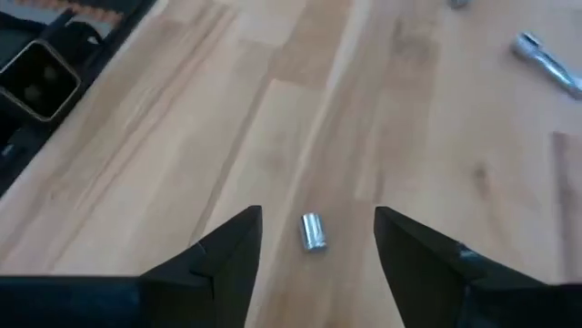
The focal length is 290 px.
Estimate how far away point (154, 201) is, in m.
0.196
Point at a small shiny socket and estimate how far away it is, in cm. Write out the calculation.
Position in the image: (312, 224)
Opposite edges: (309, 214), (316, 250)
Size in pixels = sqrt((316 - 309)**2 + (250 - 214)**2) = 37 px
Actual size ~ 2.3 cm
Distance from the camera = focal length * actual size / size in pixels = 290 * 2.3 / 37 = 18.0 cm
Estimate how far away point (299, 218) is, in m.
0.193
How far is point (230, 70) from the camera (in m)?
0.248
